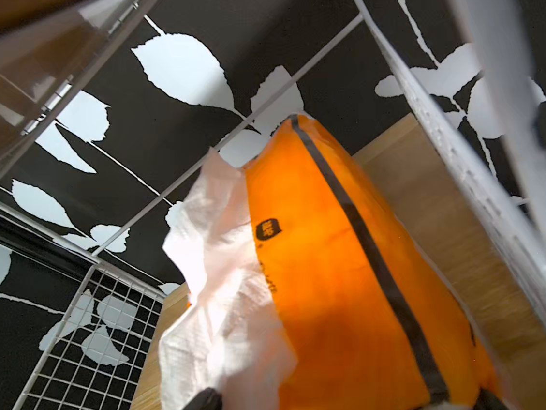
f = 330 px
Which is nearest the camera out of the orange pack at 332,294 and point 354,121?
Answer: the orange pack at 332,294
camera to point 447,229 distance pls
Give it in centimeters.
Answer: roughly 14.8 centimeters
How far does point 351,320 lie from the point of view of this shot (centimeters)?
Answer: roughly 9.3 centimeters
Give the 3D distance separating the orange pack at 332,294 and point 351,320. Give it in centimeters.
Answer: roughly 1.1 centimeters
